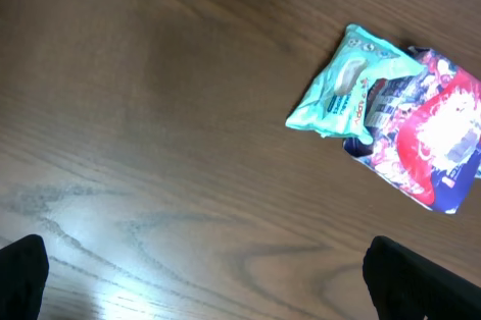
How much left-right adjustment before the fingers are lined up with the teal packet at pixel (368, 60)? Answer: About 6.0 in to the right, I think.
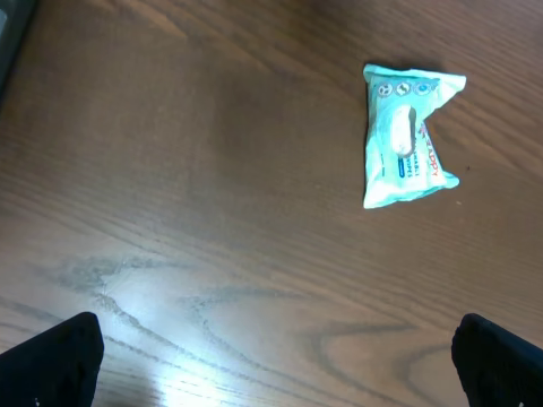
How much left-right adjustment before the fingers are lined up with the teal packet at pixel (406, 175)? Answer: About 4.7 in to the right, I think.
